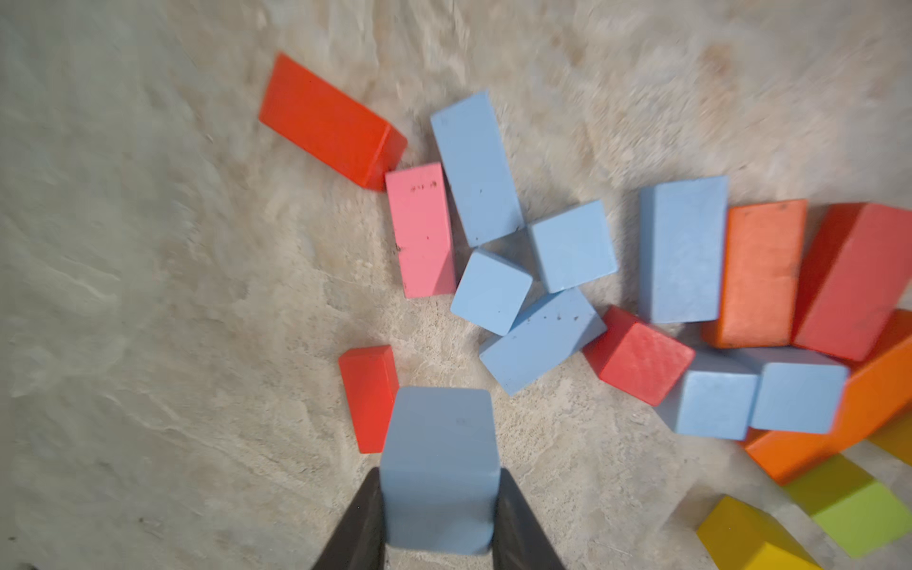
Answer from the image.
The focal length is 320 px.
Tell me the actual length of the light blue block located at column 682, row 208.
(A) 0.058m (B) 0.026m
A
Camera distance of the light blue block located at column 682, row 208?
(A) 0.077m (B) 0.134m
B
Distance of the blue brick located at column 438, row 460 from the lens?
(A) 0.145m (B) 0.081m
B
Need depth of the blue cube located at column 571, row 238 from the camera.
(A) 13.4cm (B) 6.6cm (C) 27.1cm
A
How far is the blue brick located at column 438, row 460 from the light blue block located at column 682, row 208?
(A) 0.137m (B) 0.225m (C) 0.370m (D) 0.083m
A
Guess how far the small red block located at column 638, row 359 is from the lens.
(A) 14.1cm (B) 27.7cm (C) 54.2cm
A
